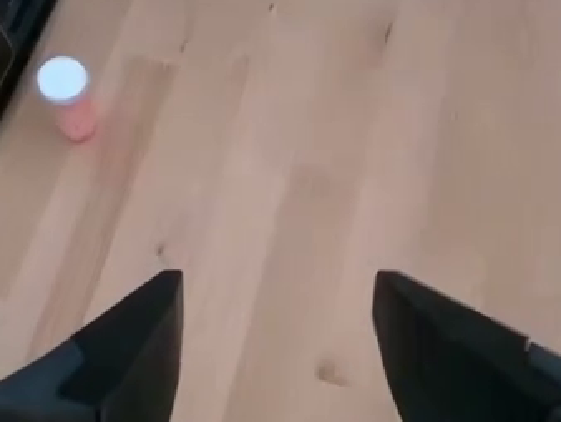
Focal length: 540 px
lateral correction for the pinkish bottle @ (63,95)	Left
Hand cam up/down from the tool axis for the pinkish bottle @ (63,95)	Up
the pinkish bottle @ (63,95) camera depth	0.290 m
